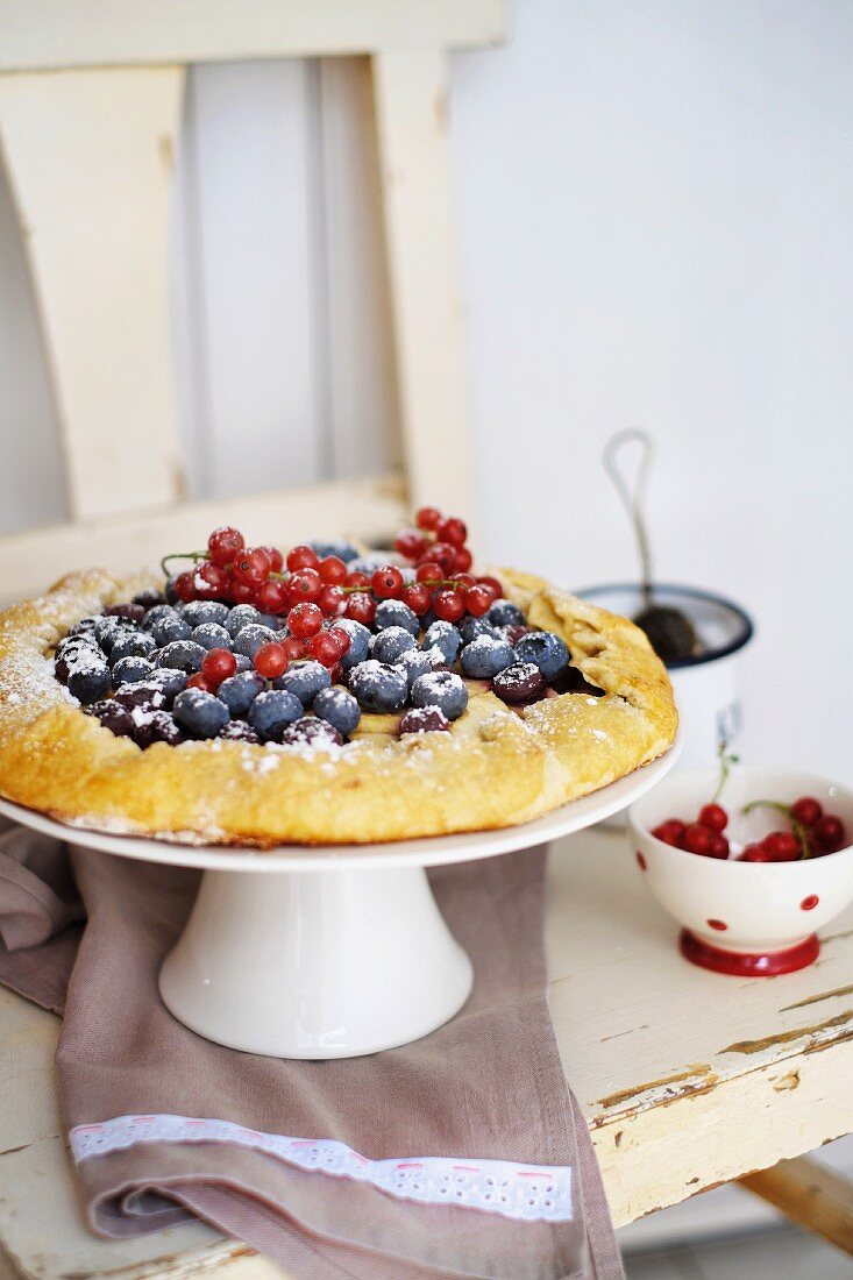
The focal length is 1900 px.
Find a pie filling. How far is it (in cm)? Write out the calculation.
Position in the image: (311, 647)
Opposite edges: (54, 662), (561, 639)
Size in pixels = sqrt((561 - 54)**2 + (662 - 639)**2) = 508 px
Physical size ~ 16.0 cm
Depth = focal length * physical size / size in pixels = 1900 * 16.0 / 508 = 59.8 cm
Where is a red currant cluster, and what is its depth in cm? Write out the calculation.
Position in the image: (329, 591)
Opposite edges: (180, 599), (496, 578)
Size in pixels = sqrt((496 - 180)**2 + (599 - 578)**2) = 317 px
Physical size ~ 10.3 cm
Depth = focal length * physical size / size in pixels = 1900 * 10.3 / 317 = 61.7 cm
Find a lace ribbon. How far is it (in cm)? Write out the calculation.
Position in the image: (347, 1161)
Opposite edges: (78, 1126), (570, 1195)
Size in pixels = sqrt((570 - 78)**2 + (1195 - 1126)**2) = 497 px
Physical size ~ 14.4 cm
Depth = focal length * physical size / size in pixels = 1900 * 14.4 / 497 = 55.1 cm
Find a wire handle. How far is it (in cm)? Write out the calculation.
Position in the image: (634, 496)
Opposite edges: (625, 429), (648, 605)
Size in pixels = sqrt((648 - 625)**2 + (605 - 429)**2) = 177 px
Physical size ~ 8.7 cm
Depth = focal length * physical size / size in pixels = 1900 * 8.7 / 177 = 93.4 cm
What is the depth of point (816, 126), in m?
0.916
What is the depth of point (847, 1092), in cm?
62.3
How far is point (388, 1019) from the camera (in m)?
0.607
